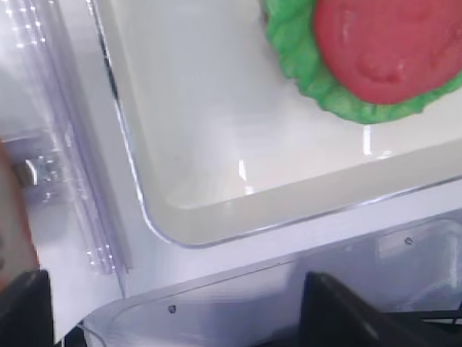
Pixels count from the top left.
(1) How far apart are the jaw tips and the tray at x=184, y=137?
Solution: 14.0 centimeters
